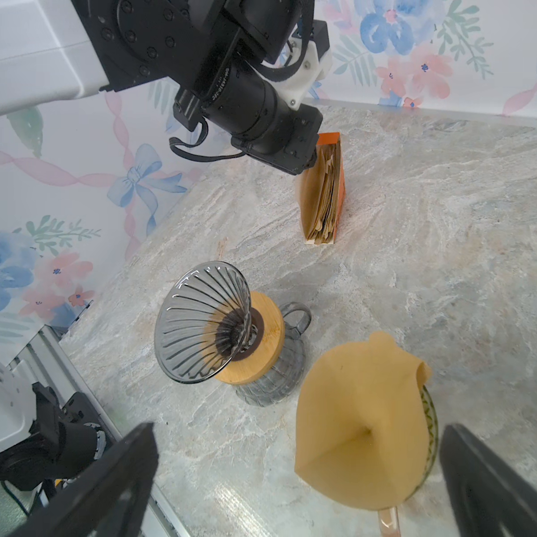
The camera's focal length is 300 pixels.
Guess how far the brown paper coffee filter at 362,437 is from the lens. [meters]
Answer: 0.252 meters
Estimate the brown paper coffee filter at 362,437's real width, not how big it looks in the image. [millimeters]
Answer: 86 millimeters
